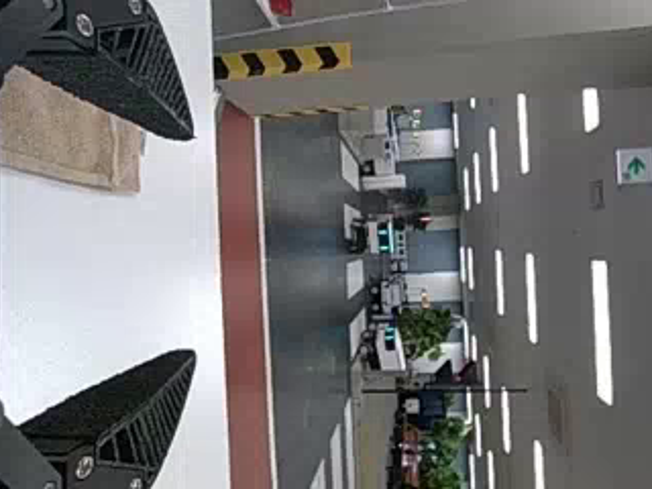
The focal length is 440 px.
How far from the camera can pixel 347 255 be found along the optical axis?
6738mm

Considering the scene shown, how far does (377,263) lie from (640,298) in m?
6.861

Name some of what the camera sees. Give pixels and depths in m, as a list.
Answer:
- towel [72, 139]: 0.371 m

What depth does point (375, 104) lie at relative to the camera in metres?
2.818

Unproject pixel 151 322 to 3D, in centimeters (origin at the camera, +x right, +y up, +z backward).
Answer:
(-17.7, -8.1, -47.2)

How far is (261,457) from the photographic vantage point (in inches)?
120.28

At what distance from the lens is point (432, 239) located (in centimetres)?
955.9

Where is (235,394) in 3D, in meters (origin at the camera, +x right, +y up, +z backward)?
(-0.544, -0.912, -2.752)

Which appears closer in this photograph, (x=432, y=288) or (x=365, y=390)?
(x=365, y=390)

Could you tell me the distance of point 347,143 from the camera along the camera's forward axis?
7239 millimetres

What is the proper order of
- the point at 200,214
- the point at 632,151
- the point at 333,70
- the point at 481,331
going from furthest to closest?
the point at 481,331, the point at 632,151, the point at 333,70, the point at 200,214

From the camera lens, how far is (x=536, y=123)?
17.658 feet

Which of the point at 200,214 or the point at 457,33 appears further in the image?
the point at 457,33

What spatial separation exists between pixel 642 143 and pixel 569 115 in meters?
1.504

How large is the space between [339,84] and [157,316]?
2248 mm

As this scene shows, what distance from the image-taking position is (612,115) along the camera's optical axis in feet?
10.915

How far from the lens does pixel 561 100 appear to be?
4.440 m

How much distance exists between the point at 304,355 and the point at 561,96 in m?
3.734
